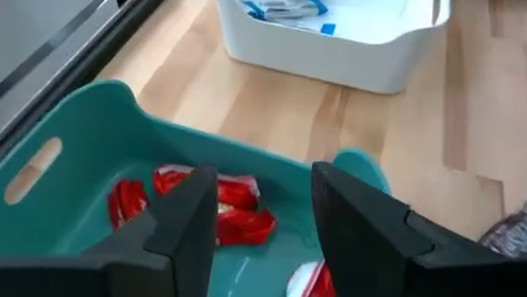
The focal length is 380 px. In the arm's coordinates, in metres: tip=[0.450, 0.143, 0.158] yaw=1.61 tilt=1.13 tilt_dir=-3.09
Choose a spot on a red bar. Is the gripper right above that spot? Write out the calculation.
Red bar: pixel (313, 289)
Where the gripper would land: below the picture
Error right in the picture ≈ 0.032 m
Error up in the picture ≈ 0.015 m
Picture right, in the arm's axes = (cos(yaw), sin(yaw)) = (cos(1.61), sin(1.61)) = (-0.039, 0.999)
Picture up, in the arm's axes = (-sin(yaw), cos(yaw)) = (-0.999, -0.039)
Move = error right * picture right + error up * picture up = 0.032 * (-0.039, 0.999) + 0.015 * (-0.999, -0.039) = (-0.016, 0.031) m
Goal = tip + move = (0.450, 0.143) + (-0.016, 0.031) = (0.434, 0.174) m
Length of the move = sqrt((-0.016)^2 + 0.031^2) = 0.035 m
Lined up (within 0.02 m)? 0.035 >= 0.02, so no
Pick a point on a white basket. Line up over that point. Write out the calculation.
White basket: pixel (345, 2)
Where the gripper would land: below the picture
Error right in the picture ≈ 0.111 m
Error up in the picture ≈ 0.315 m
Picture right, in the arm's axes = (cos(yaw), sin(yaw)) = (cos(1.61), sin(1.61)) = (-0.039, 0.999)
Picture up, in the arm's axes = (-sin(yaw), cos(yaw)) = (-0.999, -0.039)
Move = error right * picture right + error up * picture up = 0.111 * (-0.039, 0.999) + 0.315 * (-0.999, -0.039) = (-0.319, 0.099) m
Goal = tip + move = (0.450, 0.143) + (-0.319, 0.099) = (0.131, 0.242) m
Length of the move = sqrt((-0.319)^2 + 0.099^2) = 0.334 m
Already lined up (within 0.02 m)? 0.334 >= 0.02, so no
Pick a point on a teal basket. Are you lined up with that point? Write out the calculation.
Teal basket: pixel (29, 178)
Where the gripper would land: below the picture
Error right in the picture ≈ -0.140 m
Error up in the picture ≈ 0.073 m
Picture right, in the arm's axes = (cos(yaw), sin(yaw)) = (cos(1.61), sin(1.61)) = (-0.039, 0.999)
Picture up, in the arm's axes = (-sin(yaw), cos(yaw)) = (-0.999, -0.039)
Move = error right * picture right + error up * picture up = -0.140 * (-0.039, 0.999) + 0.073 * (-0.999, -0.039) = (-0.067, -0.143) m
Goal = tip + move = (0.450, 0.143) + (-0.067, -0.143) = (0.383, 0.000) m
Length of the move = sqrt((-0.067)^2 + (-0.143)^2) = 0.158 m
Lined up (within 0.02 m)? 0.158 >= 0.02, so no
